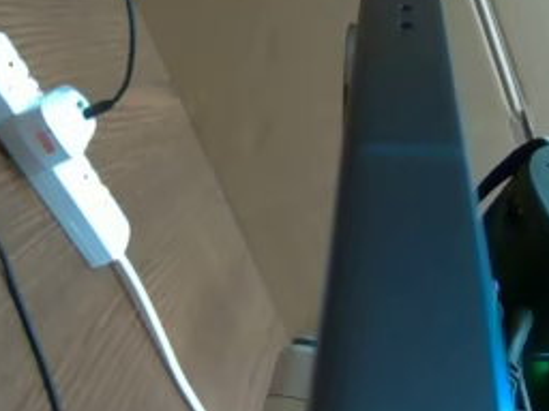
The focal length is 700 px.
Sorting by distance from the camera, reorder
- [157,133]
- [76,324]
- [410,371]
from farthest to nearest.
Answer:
1. [157,133]
2. [76,324]
3. [410,371]

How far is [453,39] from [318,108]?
0.682 ft

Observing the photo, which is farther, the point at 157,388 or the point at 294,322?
the point at 294,322

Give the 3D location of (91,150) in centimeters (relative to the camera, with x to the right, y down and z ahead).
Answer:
(-17.4, -5.3, 69.7)

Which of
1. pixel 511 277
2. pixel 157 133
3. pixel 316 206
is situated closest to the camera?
pixel 511 277

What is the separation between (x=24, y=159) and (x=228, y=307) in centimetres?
38.0

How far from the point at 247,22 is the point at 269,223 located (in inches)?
11.36

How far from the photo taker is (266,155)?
100.6 centimetres

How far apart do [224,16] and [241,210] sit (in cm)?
27.7

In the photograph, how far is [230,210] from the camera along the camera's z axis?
1028 millimetres

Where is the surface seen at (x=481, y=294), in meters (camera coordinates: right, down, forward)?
(0.020, 0.009, 0.066)

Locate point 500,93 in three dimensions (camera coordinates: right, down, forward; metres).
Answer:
(0.313, -0.156, 0.933)

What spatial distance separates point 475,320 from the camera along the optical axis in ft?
0.209

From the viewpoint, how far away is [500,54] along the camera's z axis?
0.919m

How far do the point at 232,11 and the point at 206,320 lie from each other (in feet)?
1.388

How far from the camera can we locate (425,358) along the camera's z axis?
61 mm

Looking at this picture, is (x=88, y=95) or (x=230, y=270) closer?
(x=88, y=95)

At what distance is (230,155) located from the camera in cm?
101.4

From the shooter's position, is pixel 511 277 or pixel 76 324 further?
pixel 76 324

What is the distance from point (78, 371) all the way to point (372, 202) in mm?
509

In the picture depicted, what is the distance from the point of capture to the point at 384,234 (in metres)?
0.073

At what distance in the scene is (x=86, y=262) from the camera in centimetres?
61.4

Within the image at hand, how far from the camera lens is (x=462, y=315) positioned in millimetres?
64
